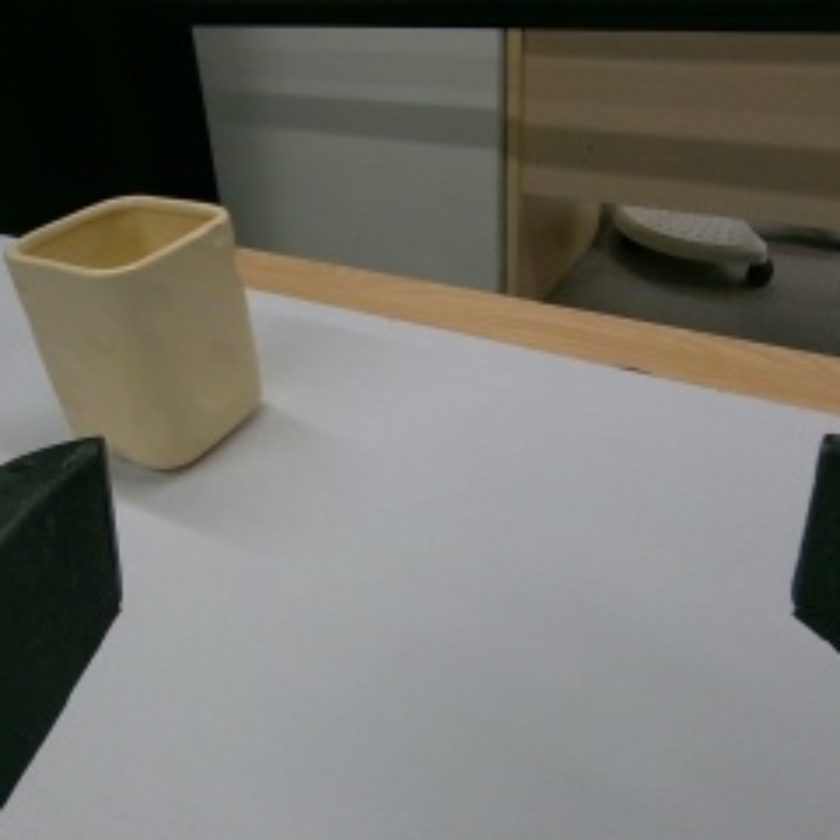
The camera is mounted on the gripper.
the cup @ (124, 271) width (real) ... 9.5 cm
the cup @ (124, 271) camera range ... 30.2 cm
